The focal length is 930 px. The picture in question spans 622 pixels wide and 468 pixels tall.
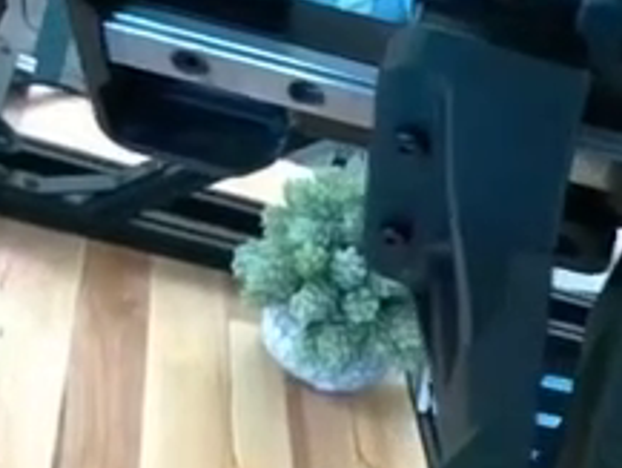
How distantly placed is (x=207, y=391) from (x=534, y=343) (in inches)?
18.42

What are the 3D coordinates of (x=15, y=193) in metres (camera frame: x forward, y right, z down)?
(0.654, -0.187, -0.024)

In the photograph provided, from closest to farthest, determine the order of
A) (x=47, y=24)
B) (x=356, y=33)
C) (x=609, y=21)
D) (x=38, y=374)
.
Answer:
1. (x=609, y=21)
2. (x=356, y=33)
3. (x=38, y=374)
4. (x=47, y=24)

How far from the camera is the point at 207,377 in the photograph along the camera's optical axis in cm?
59.6

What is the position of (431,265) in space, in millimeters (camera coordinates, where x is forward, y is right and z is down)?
(159, 21, 5)

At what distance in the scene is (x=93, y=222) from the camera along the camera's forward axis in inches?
26.39

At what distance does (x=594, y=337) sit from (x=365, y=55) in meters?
0.063

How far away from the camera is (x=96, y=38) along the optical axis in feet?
0.552

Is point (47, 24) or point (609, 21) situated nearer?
point (609, 21)

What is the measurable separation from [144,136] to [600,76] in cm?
8.4

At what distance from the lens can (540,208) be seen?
14.2 cm

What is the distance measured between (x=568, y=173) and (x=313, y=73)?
1.87 inches

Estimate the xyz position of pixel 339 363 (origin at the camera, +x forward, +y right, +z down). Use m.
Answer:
(0.566, 0.019, 0.078)

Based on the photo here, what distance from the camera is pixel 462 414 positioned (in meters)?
0.137

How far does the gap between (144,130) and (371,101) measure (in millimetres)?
43

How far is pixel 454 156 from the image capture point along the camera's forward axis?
0.145 m

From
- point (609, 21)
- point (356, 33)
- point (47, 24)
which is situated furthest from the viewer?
point (47, 24)

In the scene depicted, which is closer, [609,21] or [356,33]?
[609,21]

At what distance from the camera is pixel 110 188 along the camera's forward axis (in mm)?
672

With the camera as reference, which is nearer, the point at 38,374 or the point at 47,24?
the point at 38,374

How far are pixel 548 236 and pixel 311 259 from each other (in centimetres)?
40.9

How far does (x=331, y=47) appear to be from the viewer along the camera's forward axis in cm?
16.5

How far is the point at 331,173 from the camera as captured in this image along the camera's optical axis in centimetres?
59.0
